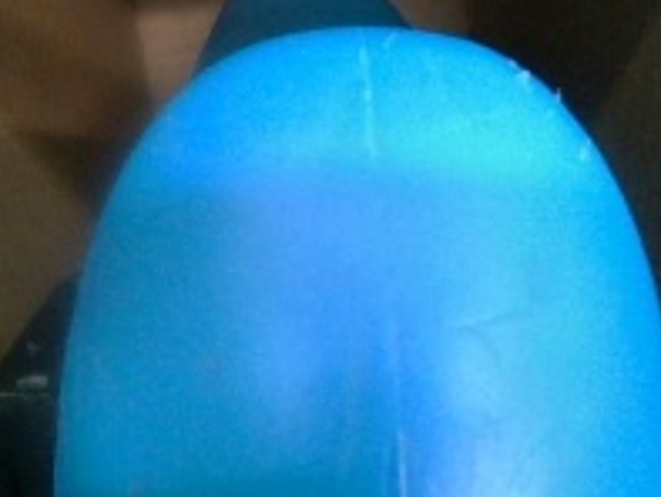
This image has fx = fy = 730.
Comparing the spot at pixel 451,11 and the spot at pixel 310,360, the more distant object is the spot at pixel 451,11.
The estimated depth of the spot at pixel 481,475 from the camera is 6.2 cm.
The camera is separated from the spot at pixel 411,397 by 6.3 cm.
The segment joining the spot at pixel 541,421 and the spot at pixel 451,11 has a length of 20.3 cm.
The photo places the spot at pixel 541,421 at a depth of 6.4 cm.
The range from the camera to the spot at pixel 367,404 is 6.3 cm.
